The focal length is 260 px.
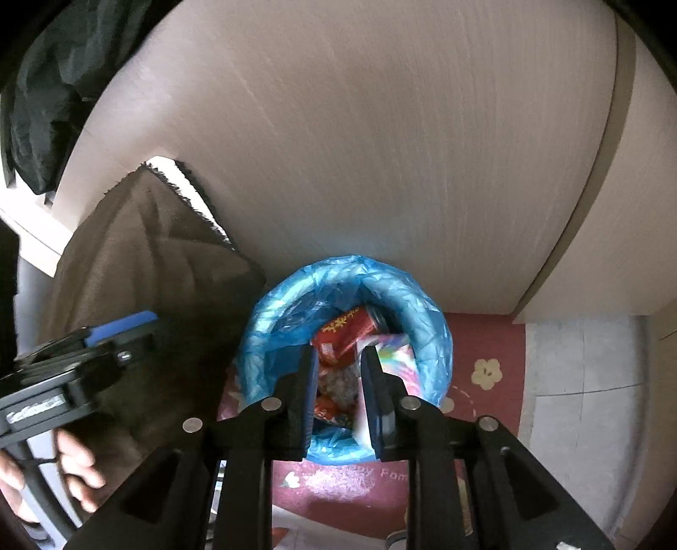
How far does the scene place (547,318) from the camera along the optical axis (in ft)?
1.029

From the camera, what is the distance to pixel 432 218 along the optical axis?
20.3 cm

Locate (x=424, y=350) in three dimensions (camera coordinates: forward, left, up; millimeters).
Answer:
(227, -81, -55)

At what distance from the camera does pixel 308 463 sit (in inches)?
18.58

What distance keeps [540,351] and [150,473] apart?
575mm

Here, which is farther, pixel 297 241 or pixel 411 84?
pixel 297 241

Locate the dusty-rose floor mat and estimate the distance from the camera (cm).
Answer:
[487, 339], 44.7 cm

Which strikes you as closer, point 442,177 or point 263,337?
point 442,177

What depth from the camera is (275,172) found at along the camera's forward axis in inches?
7.48

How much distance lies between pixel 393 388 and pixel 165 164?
23.9 cm

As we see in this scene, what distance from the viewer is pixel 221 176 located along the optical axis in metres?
0.202

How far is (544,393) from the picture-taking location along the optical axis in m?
0.359

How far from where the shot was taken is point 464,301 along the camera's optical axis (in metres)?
0.345

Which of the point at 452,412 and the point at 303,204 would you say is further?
the point at 452,412

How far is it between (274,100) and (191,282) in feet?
0.558

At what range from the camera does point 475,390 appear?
420 millimetres

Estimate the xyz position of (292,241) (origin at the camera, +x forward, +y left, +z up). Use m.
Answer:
(0.292, 0.050, 0.055)

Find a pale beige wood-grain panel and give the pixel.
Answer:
(360, 148)

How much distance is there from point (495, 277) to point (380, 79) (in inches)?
9.72
